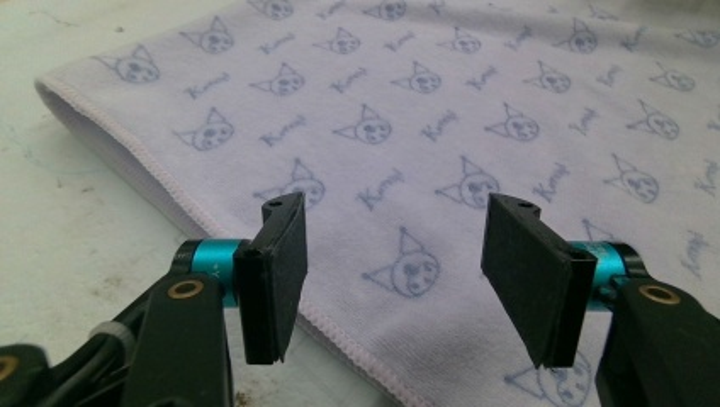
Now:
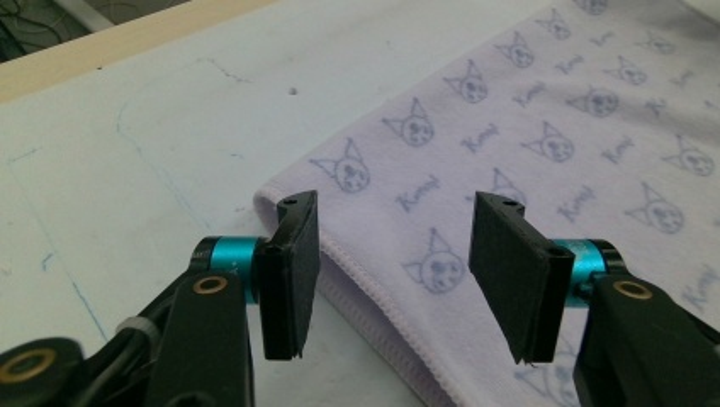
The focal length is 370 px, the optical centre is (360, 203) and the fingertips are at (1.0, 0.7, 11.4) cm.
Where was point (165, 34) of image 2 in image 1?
out of view
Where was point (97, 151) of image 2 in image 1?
out of view
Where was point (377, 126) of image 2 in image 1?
[175, 37]
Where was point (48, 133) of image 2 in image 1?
out of view
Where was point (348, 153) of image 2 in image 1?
[137, 54]
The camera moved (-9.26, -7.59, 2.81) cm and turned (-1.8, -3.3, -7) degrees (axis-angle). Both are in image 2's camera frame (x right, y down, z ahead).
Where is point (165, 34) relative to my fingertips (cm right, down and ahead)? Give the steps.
Same point in image 1: out of view, so can't triangulate
Depth ≈ 26.5 cm
Right of the camera ≈ -14.1 cm
Down from the camera ≈ -12.3 cm
Offset = (right, down, depth) − fingertips = (-14.1, -12.3, 26.5) − (1.0, 0.7, 11.4) = (-15.1, -13.0, 15.1) cm
Would closing now pinch that exact spot? no
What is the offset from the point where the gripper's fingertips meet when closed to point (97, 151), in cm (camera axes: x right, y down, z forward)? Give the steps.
Same point in image 1: out of view, so can't triangulate
Depth ≈ 19.2 cm
Right of the camera ≈ -13.8 cm
Down from the camera ≈ -2.7 cm
Offset = (right, down, depth) − fingertips = (-13.8, -2.7, 19.2) − (1.0, 0.7, 11.4) = (-14.8, -3.4, 7.8) cm
Would closing now pinch that exact spot? no
